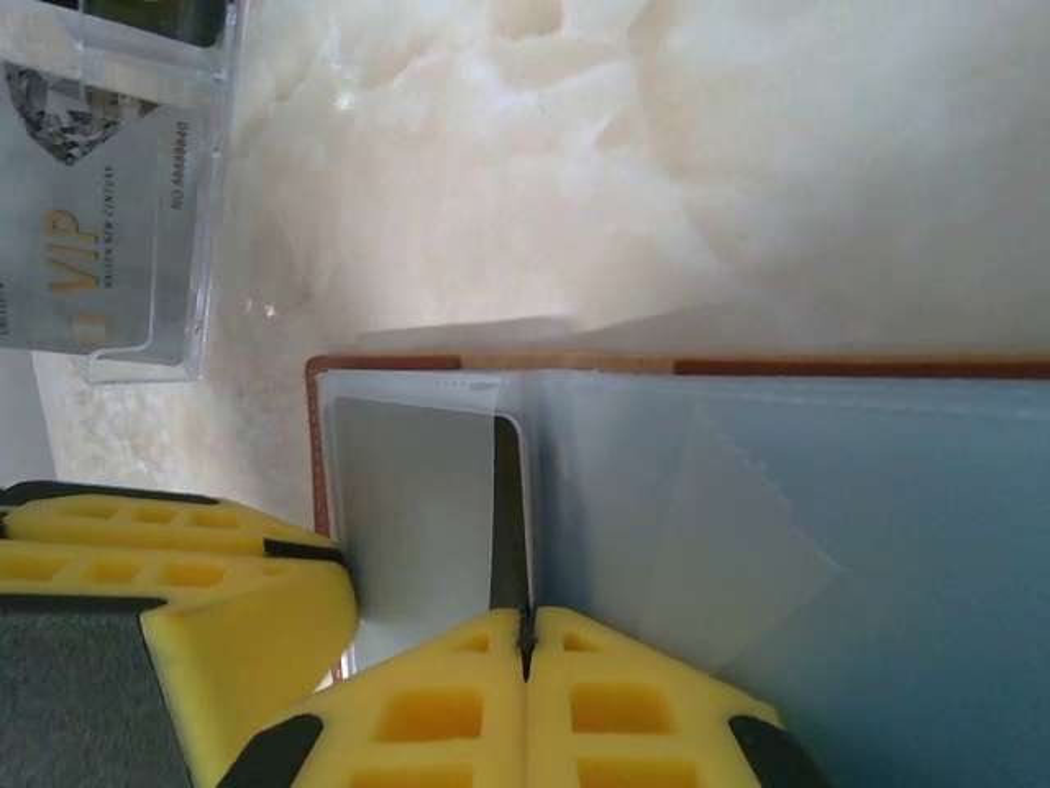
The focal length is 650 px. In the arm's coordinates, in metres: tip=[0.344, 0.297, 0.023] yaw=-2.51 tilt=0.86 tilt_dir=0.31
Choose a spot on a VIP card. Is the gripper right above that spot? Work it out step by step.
VIP card: pixel (82, 197)
Where the gripper would land: (573, 621)
Offset right in the image ~ -0.150 m
Offset up in the image ~ 0.073 m
Image right, in the arm's axes = (cos(yaw), sin(yaw)) = (cos(-2.51), sin(-2.51)) = (-0.807, -0.590)
Image up, in the arm's axes = (-sin(yaw), cos(yaw)) = (0.590, -0.807)
Move = offset right * image right + offset up * image up = -0.150 * (-0.807, -0.590) + 0.073 * (0.590, -0.807) = (0.164, 0.030) m
New position = tip + move = (0.344, 0.297) + (0.164, 0.030) = (0.508, 0.327) m
Distance to move = sqrt(0.164**2 + 0.030**2) = 0.167 m
Lined up (within 0.02 m)? 0.167 >= 0.02, so no
